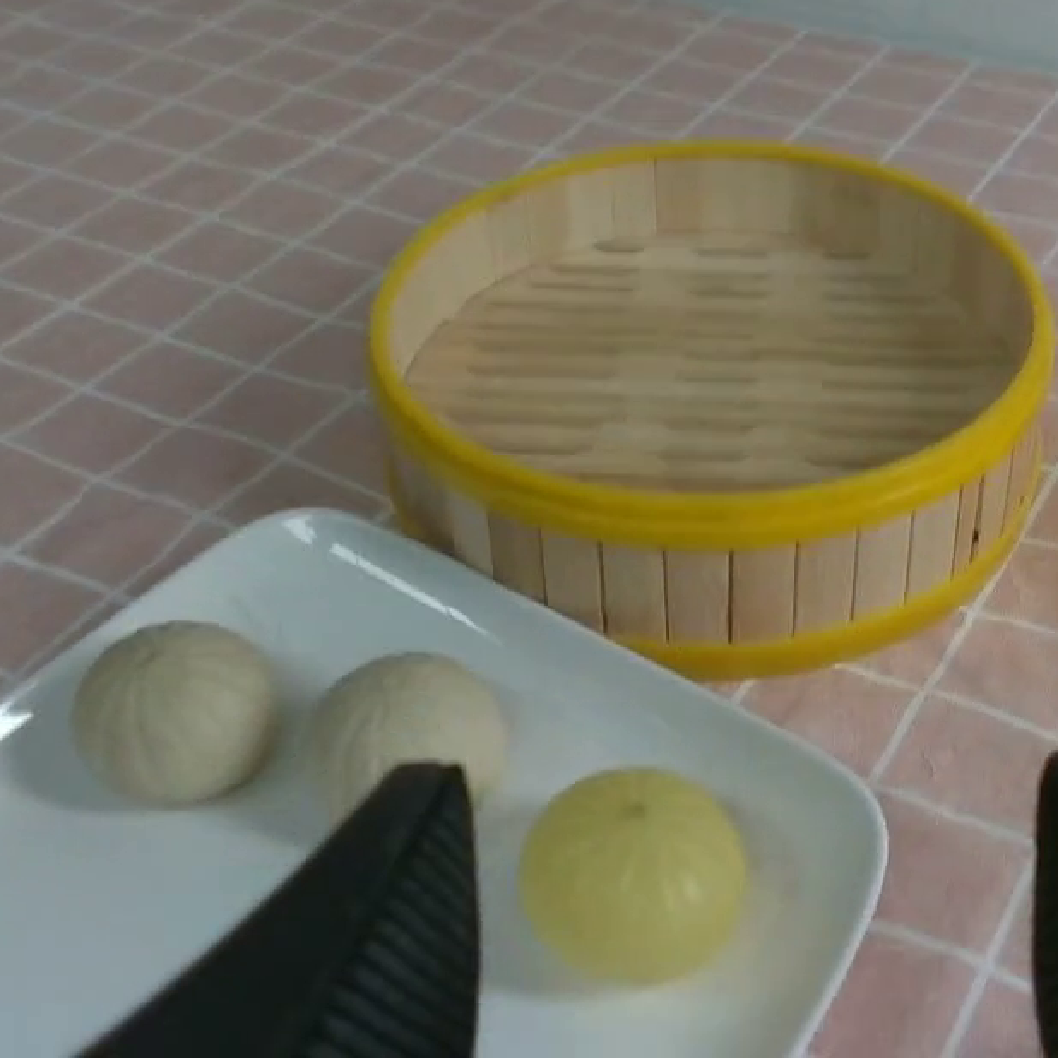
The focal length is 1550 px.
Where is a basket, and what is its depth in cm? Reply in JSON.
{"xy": [714, 336], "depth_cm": 55.0}
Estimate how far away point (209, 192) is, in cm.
70.6
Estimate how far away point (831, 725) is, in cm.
44.1
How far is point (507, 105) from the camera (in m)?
0.766
